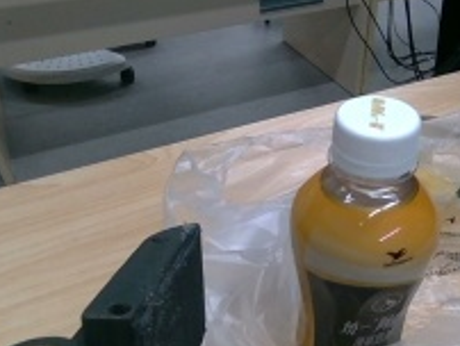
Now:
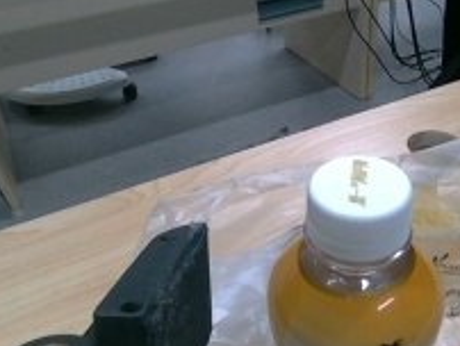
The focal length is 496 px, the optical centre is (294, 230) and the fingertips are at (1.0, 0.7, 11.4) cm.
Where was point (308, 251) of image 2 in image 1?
[331, 173]
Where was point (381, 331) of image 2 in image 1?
[389, 240]
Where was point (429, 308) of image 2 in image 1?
[428, 230]
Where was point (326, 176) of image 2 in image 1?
[351, 109]
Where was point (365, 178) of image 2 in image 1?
[383, 111]
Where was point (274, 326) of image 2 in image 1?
[295, 244]
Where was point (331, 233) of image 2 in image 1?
[353, 152]
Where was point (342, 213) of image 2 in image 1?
[364, 135]
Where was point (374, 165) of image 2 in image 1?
[390, 103]
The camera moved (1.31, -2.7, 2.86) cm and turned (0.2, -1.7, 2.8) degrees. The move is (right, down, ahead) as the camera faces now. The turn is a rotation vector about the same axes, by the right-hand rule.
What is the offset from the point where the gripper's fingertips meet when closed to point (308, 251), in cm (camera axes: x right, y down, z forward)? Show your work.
Match in image 1: (331, 173)
Lens distortion: small
Corrected for the turn = (331, 173) rotated by (-0.2, 1.7, -2.8) degrees = (343, 173)
Parallax in y = 173 − 251 = -78 px
Pixels from centre = 173 − 230 = -57 px
Depth = (focal length × move down − pixels from centre × move ahead) / parallax = (496 × (-2.7) − (-57) × 2.86) / (-78) = (-1339.2 − (-163.02)) / (-78) = -1176.18 / (-78) = 15.1 cm
Right of the camera = (x − centre x) × depth / focal length = (308 − 294) × 15.1 / 496 = 0.4 cm
Down from the camera = (y − centre y) × depth / focal length = (251 − 230) × 15.1 / 496 = 0.6 cm
From the fingertips = (right, down, depth) − fingertips = (0.4, 0.6, 15.1) − (1.0, 0.7, 11.4) = (-0.6, -0.1, 3.7) cm
Between the fingers? no
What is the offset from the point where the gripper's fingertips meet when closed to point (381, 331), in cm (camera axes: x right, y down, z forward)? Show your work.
Match in image 1: (389, 240)
Lens distortion: small
Corrected for the turn = (389, 240) rotated by (-0.2, 1.7, -2.8) degrees = (405, 237)
Parallax in y = 237 − 331 = -94 px
Pixels from centre = 237 − 230 = 7 px
Depth = (focal length × move down − pixels from centre × move ahead) / parallax = (496 × (-2.7) − 7 × 2.86) / (-94) = (-1339.2 − 20.02) / (-94) = -1359.22 / (-94) = 14.5 cm
Right of the camera = (x − centre x) × depth / focal length = (381 − 294) × 14.5 / 496 = 2.5 cm
Down from the camera = (y − centre y) × depth / focal length = (331 − 230) × 14.5 / 496 = 3.0 cm
From the fingertips = (right, down, depth) − fingertips = (2.5, 3.0, 14.5) − (1.0, 0.7, 11.4) = (1.5, 2.3, 3.1) cm
Between the fingers? no
